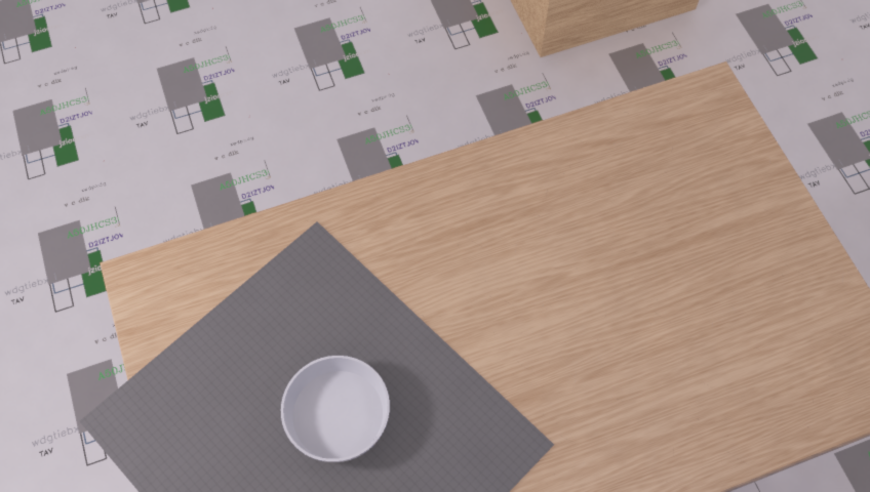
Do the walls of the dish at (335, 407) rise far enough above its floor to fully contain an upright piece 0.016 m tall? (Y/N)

Y

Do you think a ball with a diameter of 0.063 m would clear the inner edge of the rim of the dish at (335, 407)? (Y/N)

Y

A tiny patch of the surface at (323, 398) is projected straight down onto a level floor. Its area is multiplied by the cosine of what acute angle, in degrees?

About 0°

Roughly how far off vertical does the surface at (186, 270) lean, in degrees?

About 90°

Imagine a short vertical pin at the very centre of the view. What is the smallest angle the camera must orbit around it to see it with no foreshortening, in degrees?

About 64°

